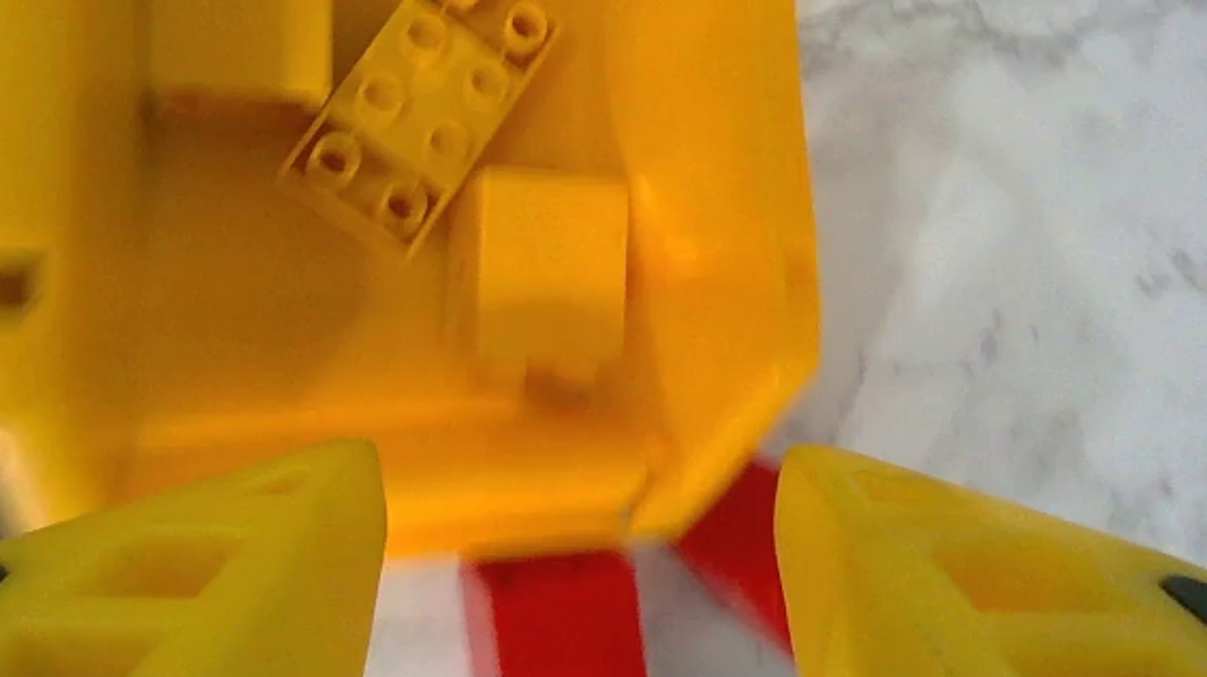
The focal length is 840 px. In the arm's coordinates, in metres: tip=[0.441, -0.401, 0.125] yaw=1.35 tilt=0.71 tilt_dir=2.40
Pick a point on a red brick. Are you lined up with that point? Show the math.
Red brick: at (567, 646)
Spot straight below the gripper: (407, 394)
Error right in the image ≈ 0.028 m
Error up in the image ≈ -0.049 m
Image right, in the arm's axes = (cos(yaw), sin(yaw)) = (cos(1.35), sin(1.35)) = (0.219, 0.976)
Image up, in the arm's axes = (-sin(yaw), cos(yaw)) = (-0.976, 0.219)
Move = error right × image right + error up × image up = 0.028 × (0.219, 0.976) + (-0.049) × (-0.976, 0.219) = (0.054, 0.017) m
New position = tip + move = (0.441, -0.401) + (0.054, 0.017) = (0.495, -0.384) m
Length of the move = √(0.054² + 0.017²) = 0.057 m
Lined up (within 0.02 m)? 0.057 ≥ 0.02, so no
